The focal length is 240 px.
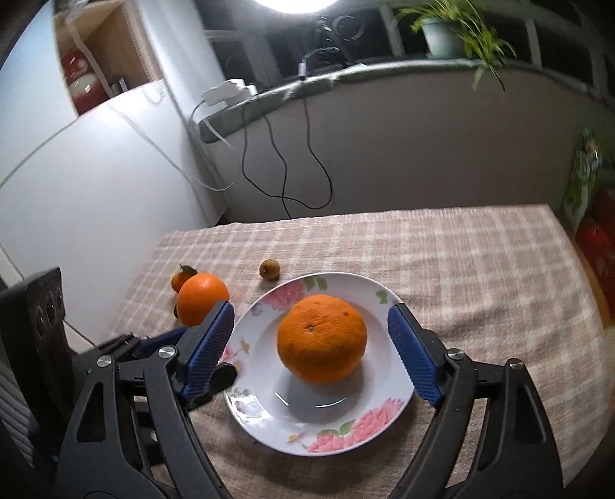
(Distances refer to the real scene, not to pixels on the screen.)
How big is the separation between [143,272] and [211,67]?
0.767 m

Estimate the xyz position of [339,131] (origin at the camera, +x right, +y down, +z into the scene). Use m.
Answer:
(0.074, -0.269, 0.529)

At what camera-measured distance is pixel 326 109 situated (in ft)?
1.625

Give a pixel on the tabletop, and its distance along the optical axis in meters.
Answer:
[480, 268], 0.218 meters

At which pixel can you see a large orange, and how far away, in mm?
[321,338], 161 mm

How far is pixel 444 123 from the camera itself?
0.439 m

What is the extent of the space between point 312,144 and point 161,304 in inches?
19.54

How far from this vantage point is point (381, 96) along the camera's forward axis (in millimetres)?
445

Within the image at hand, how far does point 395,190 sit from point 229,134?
48.4cm

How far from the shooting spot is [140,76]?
1.503ft

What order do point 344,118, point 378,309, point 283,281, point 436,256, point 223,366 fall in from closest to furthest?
1. point 223,366
2. point 378,309
3. point 436,256
4. point 283,281
5. point 344,118

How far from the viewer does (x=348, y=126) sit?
20.30 inches

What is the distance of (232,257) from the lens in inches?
14.69

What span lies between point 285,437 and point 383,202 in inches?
24.11

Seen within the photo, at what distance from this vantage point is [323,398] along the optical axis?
0.175 metres

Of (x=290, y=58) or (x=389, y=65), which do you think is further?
(x=290, y=58)

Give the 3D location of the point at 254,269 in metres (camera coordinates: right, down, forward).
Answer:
(-0.079, 0.039, 0.338)

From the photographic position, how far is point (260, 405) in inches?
6.69

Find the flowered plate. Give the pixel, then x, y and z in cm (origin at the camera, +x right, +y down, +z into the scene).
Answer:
(388, 407), at (5.8, 11.9, 13.4)

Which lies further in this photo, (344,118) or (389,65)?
(344,118)
